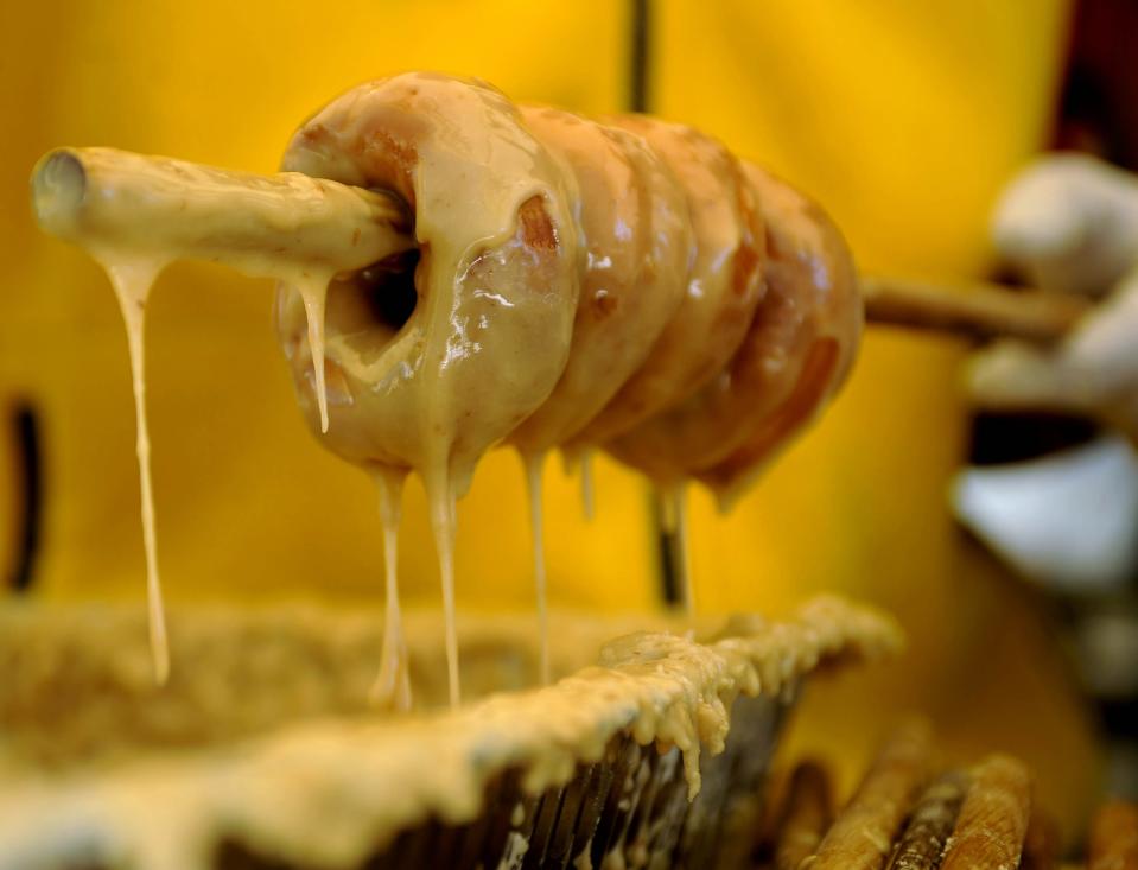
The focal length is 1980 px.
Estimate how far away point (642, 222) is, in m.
0.44
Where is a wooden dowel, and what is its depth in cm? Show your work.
Pixel: (381, 227)
Edges: (32, 191), (1072, 319)
Span in the image = sqrt((1072 - 32)^2 + (319 - 191)^2) = 1048 px
Actual span ≈ 20.2 cm
Depth = focal length * actual span / span in the image = 1980 * 20.2 / 1048 = 38.2 cm
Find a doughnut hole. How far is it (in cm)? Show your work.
Pixel: (374, 303)
Edges: (329, 336), (418, 258)
Span in the image = sqrt((418 - 329)^2 + (336 - 258)^2) = 118 px
Actual span ≈ 2.6 cm
Depth = focal length * actual span / span in the image = 1980 * 2.6 / 118 = 43.6 cm
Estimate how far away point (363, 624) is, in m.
0.63
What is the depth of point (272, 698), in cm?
63.6
